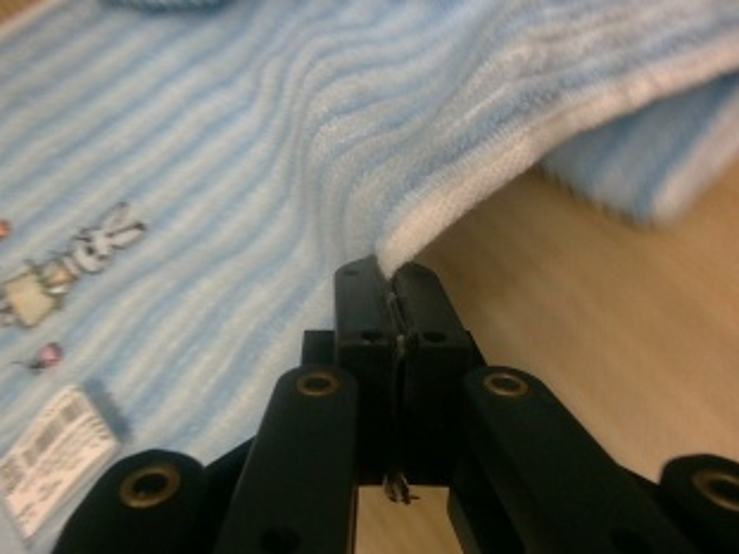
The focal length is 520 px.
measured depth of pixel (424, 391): 8.1 centimeters
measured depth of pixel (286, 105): 20.2 centimeters
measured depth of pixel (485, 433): 6.7 centimeters
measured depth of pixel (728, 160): 19.2 centimeters
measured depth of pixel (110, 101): 21.3 centimeters
